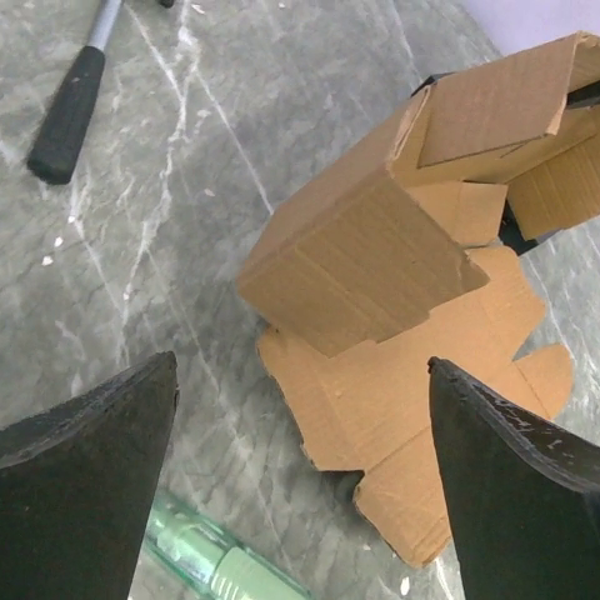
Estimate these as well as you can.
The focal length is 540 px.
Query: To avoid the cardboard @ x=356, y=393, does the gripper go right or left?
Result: left
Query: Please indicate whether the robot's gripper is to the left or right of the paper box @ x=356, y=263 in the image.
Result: left
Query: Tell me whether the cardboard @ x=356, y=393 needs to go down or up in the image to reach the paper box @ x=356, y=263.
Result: up
